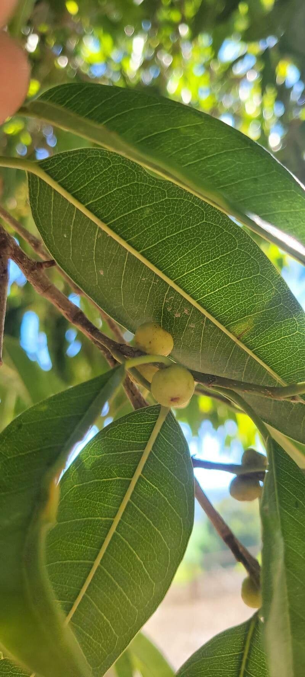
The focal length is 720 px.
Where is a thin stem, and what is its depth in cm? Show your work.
Pixel: (228, 535)
Endpoints: (195, 480), (258, 585)
Size in pixels = √((258 − 195)² + (585 − 480)²) = 122 px
Actual size ≈ 3.9 cm
Depth = focal length × actual size ÷ size in pixels = 720 × 3.9 ÷ 122 = 23.0 cm
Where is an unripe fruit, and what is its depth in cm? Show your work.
Pixel: (173, 386)
Endpoints: (153, 395), (192, 376)
Size in pixels = √((192 − 153)² + (395 − 376)²) = 43 px
Actual size ≈ 1.1 cm
Depth = focal length × actual size ÷ size in pixels = 720 × 1.1 ÷ 43 = 18.4 cm
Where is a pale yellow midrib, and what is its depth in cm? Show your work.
Pixel: (134, 253)
Endpoints: (10, 158), (284, 381)
Size in pixels = √((284 − 10)² + (381 − 158)²) = 353 px
Actual size ≈ 10.0 cm
Depth = focal length × actual size ÷ size in pixels = 720 × 10.0 ÷ 353 = 20.4 cm
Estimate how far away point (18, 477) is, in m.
0.151
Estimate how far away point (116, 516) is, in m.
0.200
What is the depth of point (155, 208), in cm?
19.7
